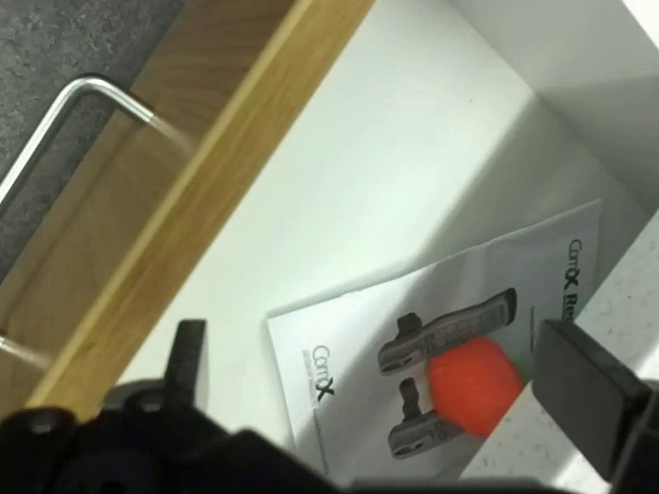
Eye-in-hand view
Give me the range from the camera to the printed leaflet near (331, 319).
32.5 cm.
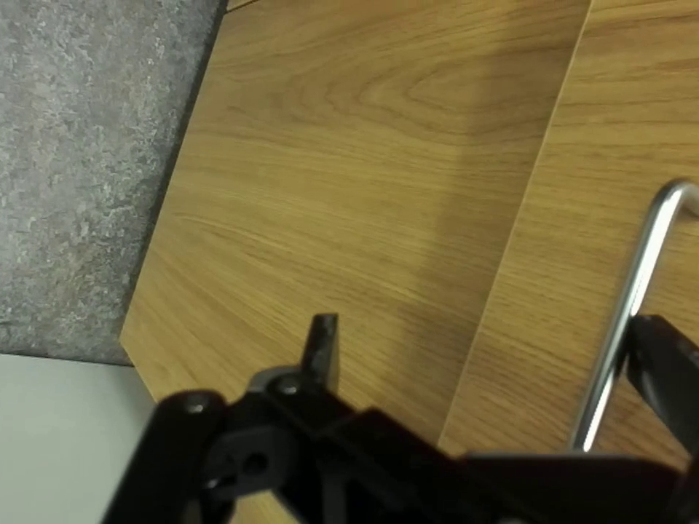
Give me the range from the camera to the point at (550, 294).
21.2 cm.
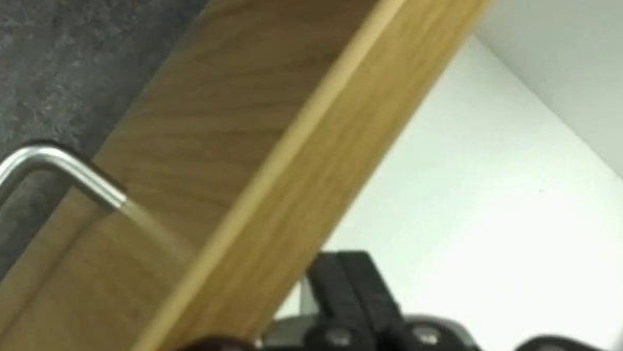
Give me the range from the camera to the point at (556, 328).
33.0 cm.
